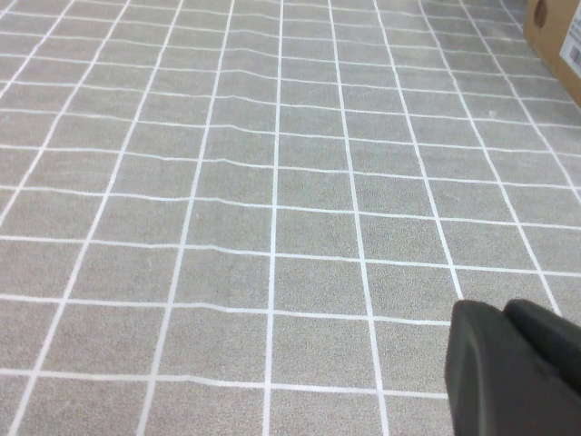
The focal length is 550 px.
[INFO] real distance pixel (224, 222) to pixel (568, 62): 328 mm
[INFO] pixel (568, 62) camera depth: 447 mm
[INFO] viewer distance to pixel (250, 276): 270 mm
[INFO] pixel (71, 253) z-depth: 272 mm
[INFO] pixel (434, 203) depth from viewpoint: 325 mm
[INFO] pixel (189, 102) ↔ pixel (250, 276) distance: 171 mm
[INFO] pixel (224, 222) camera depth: 299 mm
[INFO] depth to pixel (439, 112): 406 mm
